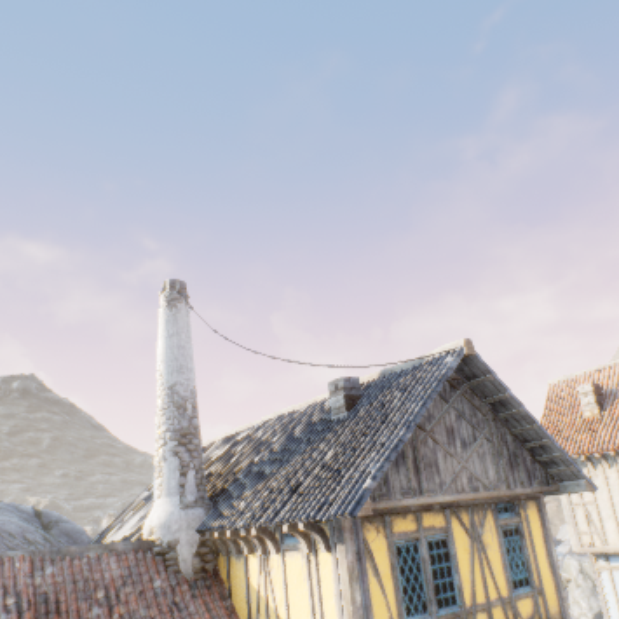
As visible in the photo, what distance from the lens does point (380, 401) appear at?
1132 centimetres

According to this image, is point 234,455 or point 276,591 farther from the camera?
point 234,455

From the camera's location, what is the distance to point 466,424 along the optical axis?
1134cm

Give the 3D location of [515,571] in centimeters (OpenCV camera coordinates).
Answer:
(416, 535, 1103)

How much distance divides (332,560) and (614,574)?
13.1 metres

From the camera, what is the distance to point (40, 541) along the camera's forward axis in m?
17.1

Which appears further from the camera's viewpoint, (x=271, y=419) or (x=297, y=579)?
(x=271, y=419)

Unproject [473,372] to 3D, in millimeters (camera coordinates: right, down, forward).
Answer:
(3390, 1363, 11531)

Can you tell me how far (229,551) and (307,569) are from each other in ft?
9.53

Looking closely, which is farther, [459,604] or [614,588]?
[614,588]

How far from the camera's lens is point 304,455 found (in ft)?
37.8

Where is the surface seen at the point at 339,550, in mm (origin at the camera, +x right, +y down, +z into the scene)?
(488, 4019, 8989)

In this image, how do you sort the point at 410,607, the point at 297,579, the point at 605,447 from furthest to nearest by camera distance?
the point at 605,447, the point at 297,579, the point at 410,607

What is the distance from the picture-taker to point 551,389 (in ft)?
70.0

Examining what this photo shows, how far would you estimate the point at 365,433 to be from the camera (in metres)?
10.5

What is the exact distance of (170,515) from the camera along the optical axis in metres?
12.0

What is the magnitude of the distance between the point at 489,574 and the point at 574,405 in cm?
1105

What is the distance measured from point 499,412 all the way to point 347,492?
4814 mm

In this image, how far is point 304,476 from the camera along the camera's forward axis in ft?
34.4

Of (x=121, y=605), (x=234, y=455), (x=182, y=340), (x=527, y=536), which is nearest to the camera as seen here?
(x=121, y=605)

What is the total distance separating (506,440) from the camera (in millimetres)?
11929

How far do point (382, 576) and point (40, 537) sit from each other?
42.5ft

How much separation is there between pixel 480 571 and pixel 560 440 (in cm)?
985
